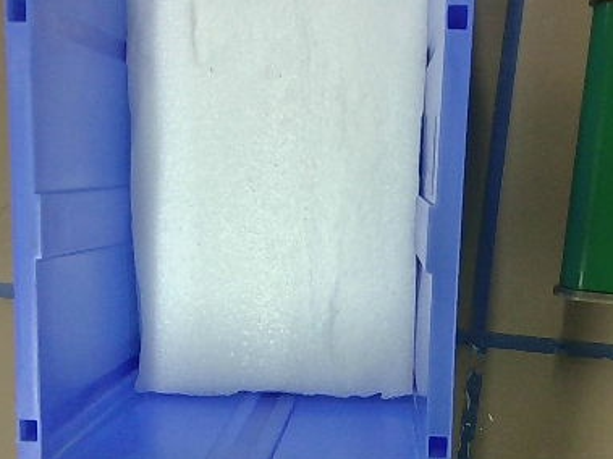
**Question:** Could you estimate how far the spot at [143, 456] is from the camera, in cm?
**Answer:** The spot at [143, 456] sits about 37.2 cm away.

**Question:** Kindly provide the distance between the spot at [105, 62] and the spot at [574, 303]. [cm]
**Answer:** About 31.2 cm, straight-line.

**Question:** Give me the depth of the spot at [93, 228]. [cm]
**Answer:** It's about 40.8 cm away.

**Question:** distance from camera to the spot at [201, 380], in cm?
**Answer:** Its depth is about 45.1 cm.

**Question:** Who's closer to the camera, the spot at [574, 303] or the spot at [63, 291]?
**Answer:** Closer: the spot at [63, 291]

**Question:** How far from the spot at [487, 68] is the spot at [93, 228], in cm?
**Answer:** ~24.9 cm

**Question:** In this picture, how far from the camera is the spot at [105, 62], in cm?
**Answer:** The camera is 42.4 cm from the spot at [105, 62].

**Question:** The spot at [201, 380] and the spot at [63, 291]: distance, in cm?
**Answer:** 11.0 cm or so.

